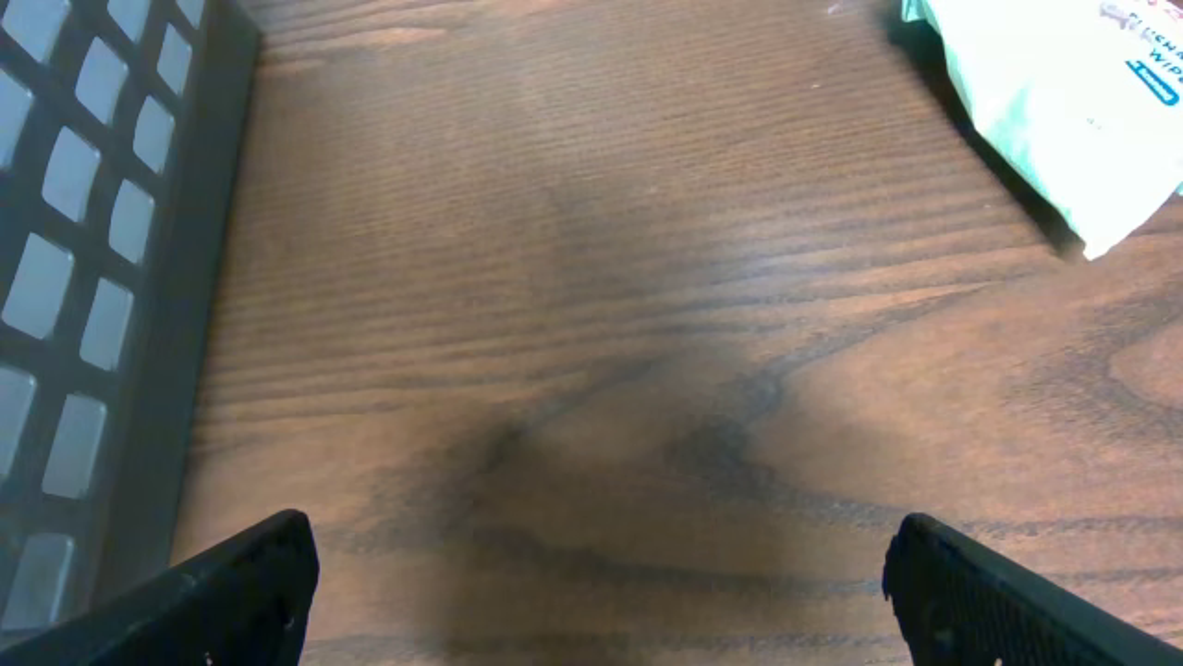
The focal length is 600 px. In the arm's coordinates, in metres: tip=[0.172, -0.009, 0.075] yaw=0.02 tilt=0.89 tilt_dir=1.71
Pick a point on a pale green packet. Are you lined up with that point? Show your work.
Pale green packet: pixel (1065, 65)
Where the gripper would land if it went straight down: (634, 573)
Error right in the picture ≈ 0.137 m
Error up in the picture ≈ 0.141 m
Picture right, in the arm's axes = (cos(yaw), sin(yaw)) = (cos(0.02), sin(0.02)) = (1.000, 0.020)
Picture up, in the arm's axes = (-sin(yaw), cos(yaw)) = (-0.020, 1.000)
Move = error right × picture right + error up × picture up = 0.137 × (1.000, 0.020) + 0.141 × (-0.020, 1.000) = (0.134, 0.144) m
New position = tip + move = (0.172, -0.009) + (0.134, 0.144) = (0.306, 0.135) m
Distance to move = √(0.134² + 0.144²) = 0.197 m
Lined up (within 0.02 m)? 0.197 ≥ 0.02, so no
